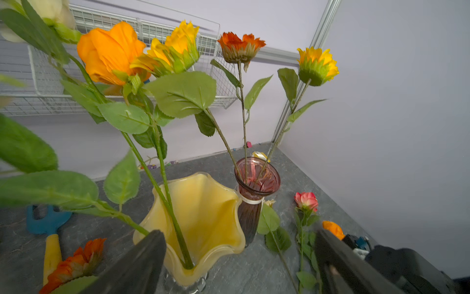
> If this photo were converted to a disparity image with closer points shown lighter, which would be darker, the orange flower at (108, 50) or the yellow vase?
the yellow vase
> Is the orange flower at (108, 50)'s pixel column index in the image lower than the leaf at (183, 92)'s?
yes
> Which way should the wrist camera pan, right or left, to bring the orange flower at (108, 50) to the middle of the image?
left
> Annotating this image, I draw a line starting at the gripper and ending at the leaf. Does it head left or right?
left
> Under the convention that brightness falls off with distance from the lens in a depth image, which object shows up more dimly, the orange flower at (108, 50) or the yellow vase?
the yellow vase
